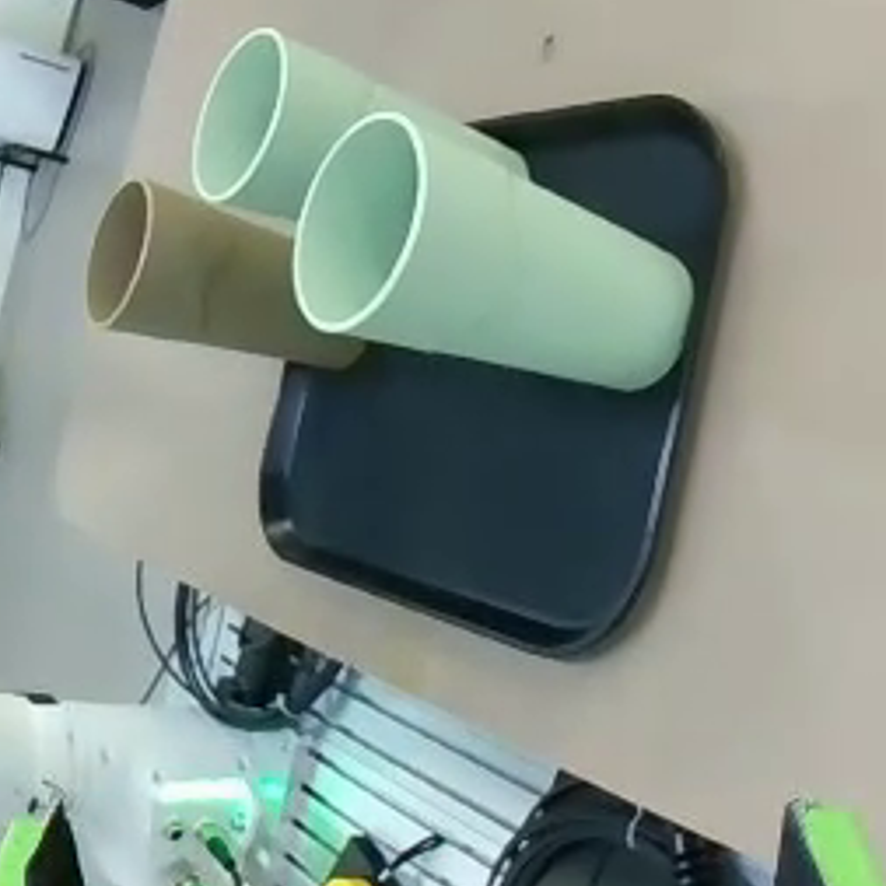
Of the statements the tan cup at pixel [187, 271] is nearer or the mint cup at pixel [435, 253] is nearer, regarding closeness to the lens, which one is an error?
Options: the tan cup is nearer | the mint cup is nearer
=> the tan cup is nearer
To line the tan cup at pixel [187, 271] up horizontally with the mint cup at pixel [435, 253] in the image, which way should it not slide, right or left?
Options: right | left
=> left
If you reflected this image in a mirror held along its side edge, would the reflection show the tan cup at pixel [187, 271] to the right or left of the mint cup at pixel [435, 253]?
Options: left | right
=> right
